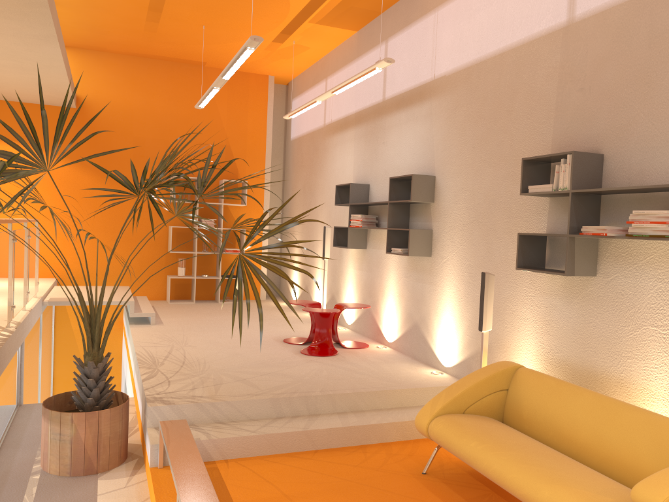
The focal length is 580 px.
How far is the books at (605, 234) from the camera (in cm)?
347.6
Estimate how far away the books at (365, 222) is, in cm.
679.2
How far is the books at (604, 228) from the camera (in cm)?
348.0
